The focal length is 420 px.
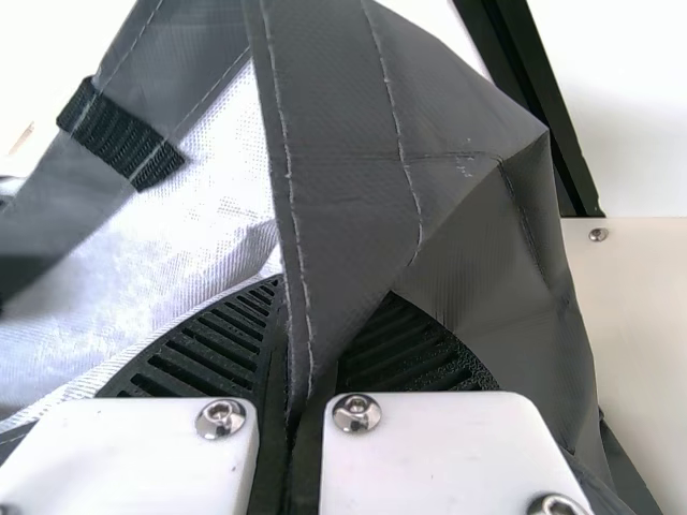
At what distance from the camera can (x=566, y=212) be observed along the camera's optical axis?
40.3 cm

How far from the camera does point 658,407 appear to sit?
296 millimetres

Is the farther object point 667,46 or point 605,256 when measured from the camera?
point 605,256

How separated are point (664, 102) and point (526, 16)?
10.5 cm

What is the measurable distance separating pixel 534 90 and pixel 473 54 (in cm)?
4.9

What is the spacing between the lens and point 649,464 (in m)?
0.285

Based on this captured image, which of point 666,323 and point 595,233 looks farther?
point 595,233

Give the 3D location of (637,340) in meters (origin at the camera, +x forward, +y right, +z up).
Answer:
(0.323, 0.227, -0.065)

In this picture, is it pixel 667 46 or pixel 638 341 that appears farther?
pixel 638 341

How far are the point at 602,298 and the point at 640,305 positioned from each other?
27 mm

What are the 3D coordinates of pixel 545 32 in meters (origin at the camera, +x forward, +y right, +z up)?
(0.251, 0.121, 0.135)

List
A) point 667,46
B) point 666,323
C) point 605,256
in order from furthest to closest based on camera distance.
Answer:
point 605,256 → point 666,323 → point 667,46

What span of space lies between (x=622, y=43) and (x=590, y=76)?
1.08 inches

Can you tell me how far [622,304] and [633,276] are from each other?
26 millimetres

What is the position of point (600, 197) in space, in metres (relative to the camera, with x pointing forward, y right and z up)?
(0.364, 0.223, 0.051)

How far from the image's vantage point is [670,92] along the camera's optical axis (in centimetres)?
25.5

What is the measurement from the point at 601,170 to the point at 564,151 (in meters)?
0.034

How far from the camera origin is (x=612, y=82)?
0.263m

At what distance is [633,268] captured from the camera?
34.9 centimetres

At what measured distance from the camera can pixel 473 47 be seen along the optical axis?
0.281m

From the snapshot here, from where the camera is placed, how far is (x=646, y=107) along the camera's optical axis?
0.270m

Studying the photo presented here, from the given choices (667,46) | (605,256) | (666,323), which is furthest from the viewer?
(605,256)

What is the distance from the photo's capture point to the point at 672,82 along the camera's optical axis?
24.8cm
